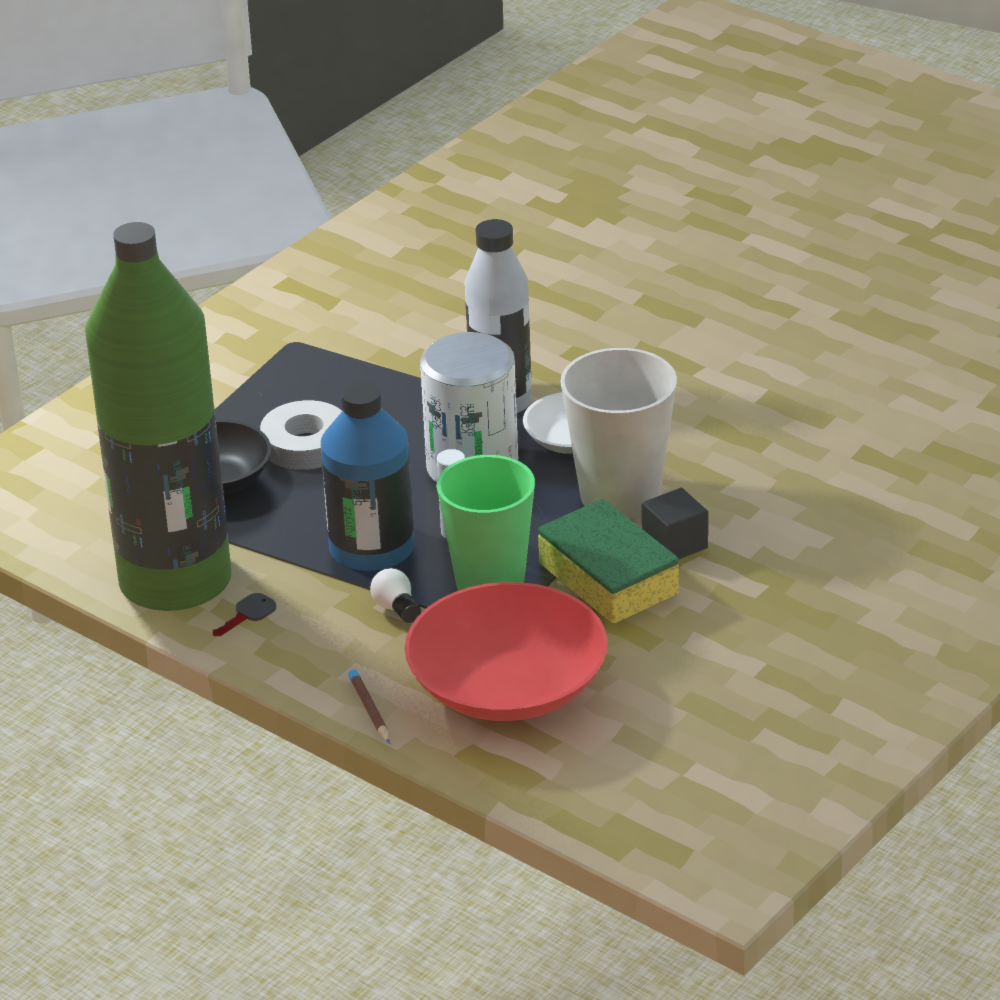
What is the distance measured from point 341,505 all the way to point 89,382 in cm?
35.9

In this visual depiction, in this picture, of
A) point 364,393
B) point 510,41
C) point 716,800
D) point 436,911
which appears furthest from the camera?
point 510,41

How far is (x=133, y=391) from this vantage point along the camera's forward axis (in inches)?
91.48

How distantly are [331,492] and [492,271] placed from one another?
246mm

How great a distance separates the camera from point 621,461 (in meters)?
2.47

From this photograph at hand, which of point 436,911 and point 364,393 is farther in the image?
point 436,911

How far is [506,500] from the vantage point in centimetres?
243.7

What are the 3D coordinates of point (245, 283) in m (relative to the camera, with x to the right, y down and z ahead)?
(-0.225, -0.191, 2.818)

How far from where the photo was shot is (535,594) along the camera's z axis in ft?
7.84

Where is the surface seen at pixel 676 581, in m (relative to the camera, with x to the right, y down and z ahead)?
(0.134, 0.062, 2.423)

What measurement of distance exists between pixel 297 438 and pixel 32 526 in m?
0.22

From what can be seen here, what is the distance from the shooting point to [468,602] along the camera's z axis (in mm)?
2388

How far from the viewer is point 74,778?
3670mm

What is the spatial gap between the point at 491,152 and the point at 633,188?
0.15 metres

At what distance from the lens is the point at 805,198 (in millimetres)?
2902

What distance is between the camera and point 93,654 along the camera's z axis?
3.85 meters

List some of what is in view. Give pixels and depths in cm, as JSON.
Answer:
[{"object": "bulb", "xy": [395, 594], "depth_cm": 240.7}, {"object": "can", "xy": [468, 397], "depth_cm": 248.9}]

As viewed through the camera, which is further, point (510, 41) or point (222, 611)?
point (510, 41)
